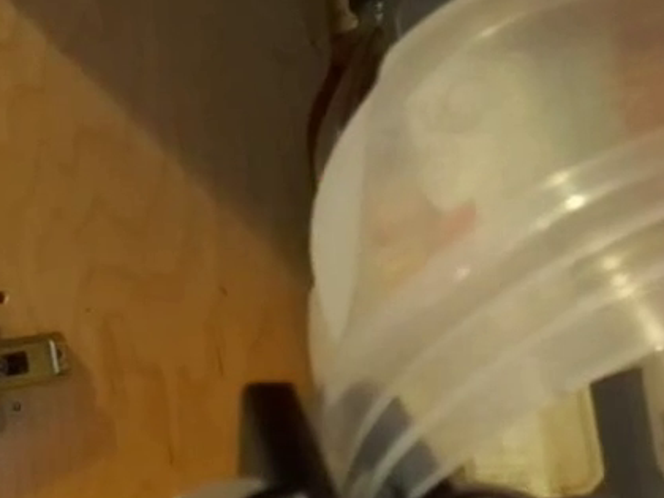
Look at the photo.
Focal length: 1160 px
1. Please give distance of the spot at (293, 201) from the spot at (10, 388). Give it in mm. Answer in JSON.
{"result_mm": 164}
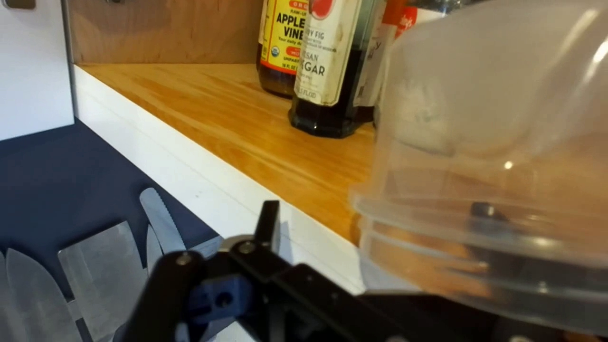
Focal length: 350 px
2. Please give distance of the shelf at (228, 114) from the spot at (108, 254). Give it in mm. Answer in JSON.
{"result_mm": 280}
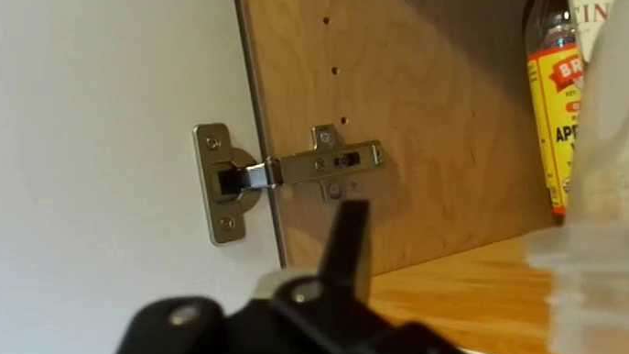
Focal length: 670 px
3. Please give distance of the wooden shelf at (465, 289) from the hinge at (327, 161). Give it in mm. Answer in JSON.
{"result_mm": 117}
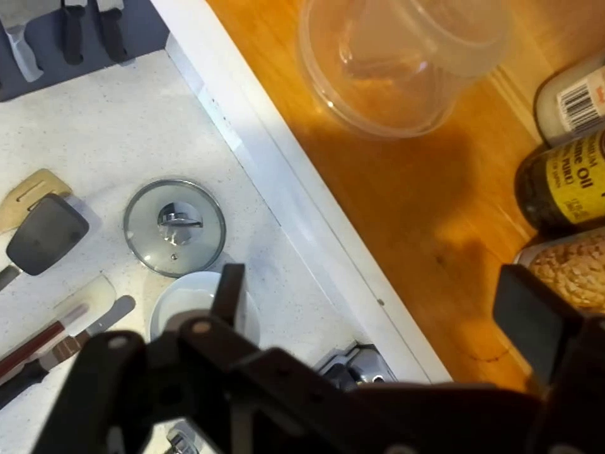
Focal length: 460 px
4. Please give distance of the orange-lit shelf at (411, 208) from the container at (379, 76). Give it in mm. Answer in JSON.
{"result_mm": 82}
